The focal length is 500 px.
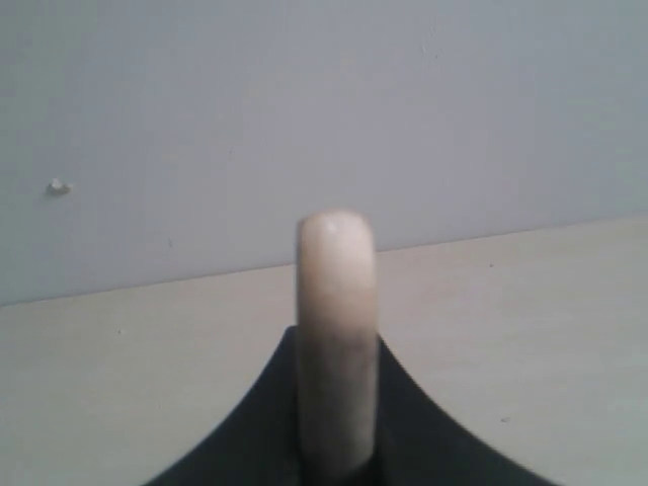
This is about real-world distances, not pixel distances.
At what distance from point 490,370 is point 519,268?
0.118 meters

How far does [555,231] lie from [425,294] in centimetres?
14.0

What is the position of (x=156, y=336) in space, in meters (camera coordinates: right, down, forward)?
(-0.148, 0.100, 0.447)

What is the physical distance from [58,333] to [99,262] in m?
0.078

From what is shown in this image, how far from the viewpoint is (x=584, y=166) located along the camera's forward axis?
432 mm

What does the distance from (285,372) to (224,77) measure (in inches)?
14.37

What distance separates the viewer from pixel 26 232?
51.1 cm

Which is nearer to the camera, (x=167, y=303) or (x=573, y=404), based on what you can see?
(x=573, y=404)

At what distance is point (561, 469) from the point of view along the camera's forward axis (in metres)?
0.264

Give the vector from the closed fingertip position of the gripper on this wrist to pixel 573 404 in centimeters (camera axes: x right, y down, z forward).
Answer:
(14.6, 7.2, 17.6)

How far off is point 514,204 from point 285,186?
0.688 ft

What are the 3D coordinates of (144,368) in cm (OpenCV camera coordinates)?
(-14.6, 11.8, 41.3)

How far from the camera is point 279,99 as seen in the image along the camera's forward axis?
16.63 inches

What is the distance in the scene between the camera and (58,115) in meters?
0.446

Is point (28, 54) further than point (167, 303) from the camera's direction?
No

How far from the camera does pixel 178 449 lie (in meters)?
0.332

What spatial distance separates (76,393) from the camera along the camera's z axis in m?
0.406

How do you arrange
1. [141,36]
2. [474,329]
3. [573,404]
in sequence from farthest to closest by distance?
[141,36] → [474,329] → [573,404]

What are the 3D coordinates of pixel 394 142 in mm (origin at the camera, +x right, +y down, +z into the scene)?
(63, -71, 433)

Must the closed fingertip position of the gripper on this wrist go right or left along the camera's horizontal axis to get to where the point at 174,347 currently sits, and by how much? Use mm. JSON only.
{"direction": "left", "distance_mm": 127}

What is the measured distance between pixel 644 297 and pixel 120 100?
440 mm

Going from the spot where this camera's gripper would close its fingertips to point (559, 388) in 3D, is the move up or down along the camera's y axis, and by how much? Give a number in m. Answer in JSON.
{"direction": "down", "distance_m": 0.067}

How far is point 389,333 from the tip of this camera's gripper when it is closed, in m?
0.272

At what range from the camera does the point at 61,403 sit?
0.399m

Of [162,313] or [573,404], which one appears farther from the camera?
[162,313]

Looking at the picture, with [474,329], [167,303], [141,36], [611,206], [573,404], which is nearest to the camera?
[573,404]

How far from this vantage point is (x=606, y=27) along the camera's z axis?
0.377 m
